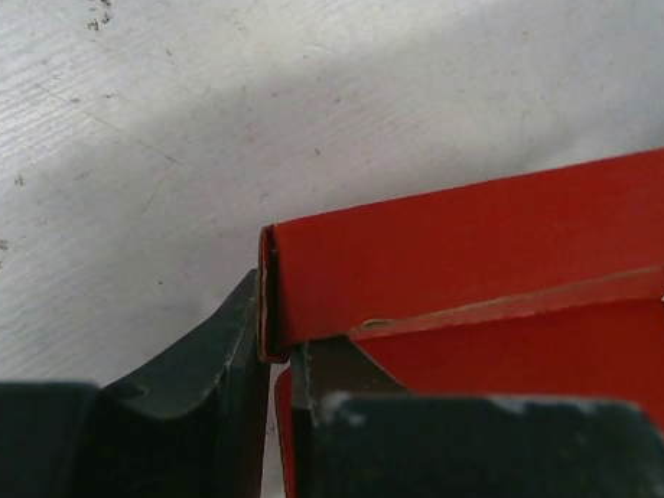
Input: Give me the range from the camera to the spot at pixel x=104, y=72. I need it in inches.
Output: 6.5 inches
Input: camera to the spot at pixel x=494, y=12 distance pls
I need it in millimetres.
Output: 225 millimetres
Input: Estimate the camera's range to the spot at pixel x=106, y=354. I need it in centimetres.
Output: 17.7 centimetres
